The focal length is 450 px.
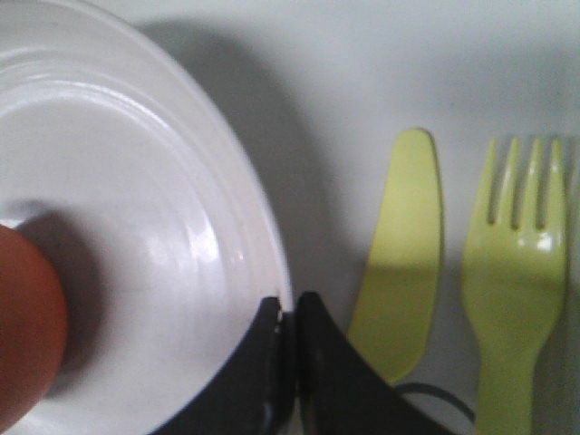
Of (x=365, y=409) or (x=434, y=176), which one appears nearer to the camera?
(x=365, y=409)

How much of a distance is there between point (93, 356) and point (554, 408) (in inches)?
5.70

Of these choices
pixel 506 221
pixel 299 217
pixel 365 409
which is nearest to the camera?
pixel 365 409

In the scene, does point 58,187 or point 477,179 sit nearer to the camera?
point 477,179

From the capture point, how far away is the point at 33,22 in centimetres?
14.2

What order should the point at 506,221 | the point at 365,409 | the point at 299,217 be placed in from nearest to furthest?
1. the point at 365,409
2. the point at 506,221
3. the point at 299,217

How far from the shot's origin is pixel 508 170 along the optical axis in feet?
0.418

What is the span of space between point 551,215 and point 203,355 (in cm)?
11.3

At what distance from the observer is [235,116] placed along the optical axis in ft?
0.557

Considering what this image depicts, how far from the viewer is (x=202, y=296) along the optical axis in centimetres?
15.0

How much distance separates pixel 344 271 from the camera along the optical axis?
0.144 meters

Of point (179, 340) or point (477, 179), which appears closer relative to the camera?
point (477, 179)

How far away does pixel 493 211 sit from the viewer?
5.00 inches

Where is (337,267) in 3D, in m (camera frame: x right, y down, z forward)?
(0.016, 0.020, 0.145)

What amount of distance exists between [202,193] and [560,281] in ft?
0.344

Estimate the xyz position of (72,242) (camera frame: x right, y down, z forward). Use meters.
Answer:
(-0.077, 0.013, 0.162)

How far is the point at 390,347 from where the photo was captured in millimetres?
132

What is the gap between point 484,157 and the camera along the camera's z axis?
0.133 metres

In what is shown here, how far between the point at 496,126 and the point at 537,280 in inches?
1.81

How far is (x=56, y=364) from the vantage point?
15.1 centimetres

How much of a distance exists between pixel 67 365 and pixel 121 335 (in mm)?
25

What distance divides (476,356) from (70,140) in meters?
0.148

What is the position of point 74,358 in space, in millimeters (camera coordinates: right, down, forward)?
(-77, 55, 163)
